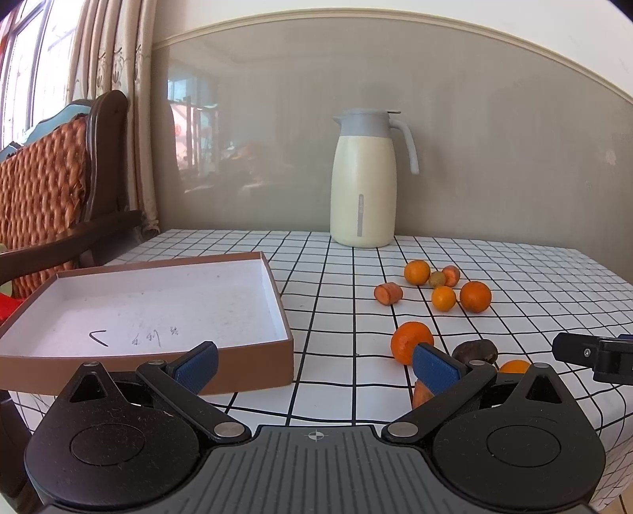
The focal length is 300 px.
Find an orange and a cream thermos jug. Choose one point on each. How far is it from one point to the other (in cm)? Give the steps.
Orange: pixel (412, 332), depth ≈ 23.9 cm
Cream thermos jug: pixel (363, 170), depth ≈ 50.6 cm
Offset in the image plane ≈ 23.6 cm
Depth offset = 50.6 - 23.9 = 26.7 cm
Distance = √(offset in the image plane² + depth offset²) = √(23.6² + 26.7²) = 35.6 cm
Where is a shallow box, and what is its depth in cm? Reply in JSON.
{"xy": [124, 316], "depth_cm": 30.4}
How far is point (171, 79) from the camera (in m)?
0.587
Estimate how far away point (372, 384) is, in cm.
22.9
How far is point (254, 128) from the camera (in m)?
0.627
